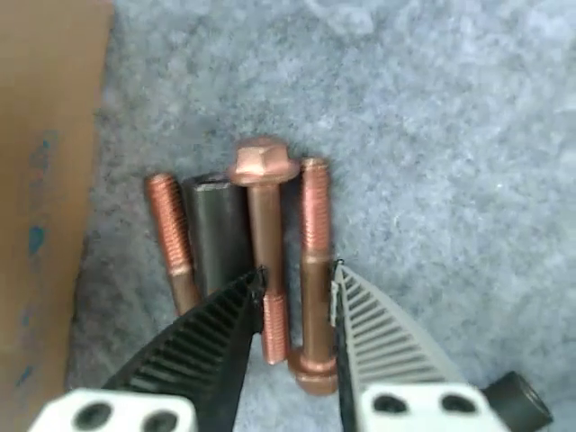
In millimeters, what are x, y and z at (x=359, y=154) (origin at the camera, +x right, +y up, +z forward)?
(21, 18, 119)

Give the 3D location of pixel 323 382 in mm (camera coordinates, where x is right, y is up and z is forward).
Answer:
(11, -53, 130)

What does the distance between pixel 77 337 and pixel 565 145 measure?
0.559ft

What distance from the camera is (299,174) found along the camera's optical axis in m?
0.120

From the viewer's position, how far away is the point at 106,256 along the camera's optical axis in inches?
5.36

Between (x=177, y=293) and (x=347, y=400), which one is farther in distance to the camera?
(x=177, y=293)

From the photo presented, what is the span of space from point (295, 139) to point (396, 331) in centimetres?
6.0

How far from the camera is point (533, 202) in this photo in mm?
121

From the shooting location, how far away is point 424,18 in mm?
107

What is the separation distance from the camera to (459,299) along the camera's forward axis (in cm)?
13.2

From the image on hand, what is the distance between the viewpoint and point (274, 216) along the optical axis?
117mm

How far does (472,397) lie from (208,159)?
9.1 cm

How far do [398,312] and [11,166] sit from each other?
0.095m

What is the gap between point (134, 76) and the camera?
0.383 ft

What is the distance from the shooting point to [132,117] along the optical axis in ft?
0.396

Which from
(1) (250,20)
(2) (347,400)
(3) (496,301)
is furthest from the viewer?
(3) (496,301)

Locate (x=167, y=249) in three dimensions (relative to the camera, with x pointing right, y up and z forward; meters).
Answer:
(-0.037, -0.010, 0.126)

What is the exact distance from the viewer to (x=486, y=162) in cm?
11.8

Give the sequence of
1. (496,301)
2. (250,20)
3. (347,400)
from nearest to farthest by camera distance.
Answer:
(347,400), (250,20), (496,301)

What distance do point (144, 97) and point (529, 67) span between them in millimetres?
107

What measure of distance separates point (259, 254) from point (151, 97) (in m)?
0.055

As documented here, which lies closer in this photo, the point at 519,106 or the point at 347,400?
the point at 347,400
